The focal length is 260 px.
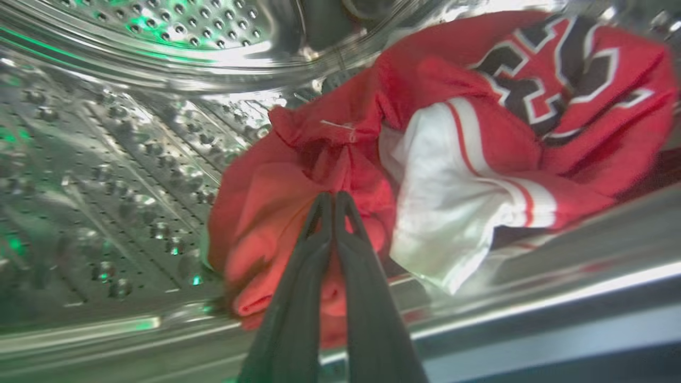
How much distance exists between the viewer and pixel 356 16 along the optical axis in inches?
11.08

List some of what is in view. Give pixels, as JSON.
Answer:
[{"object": "red clothes", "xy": [341, 159]}, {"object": "perforated steel drum", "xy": [132, 138]}, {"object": "jersey", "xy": [532, 106]}]
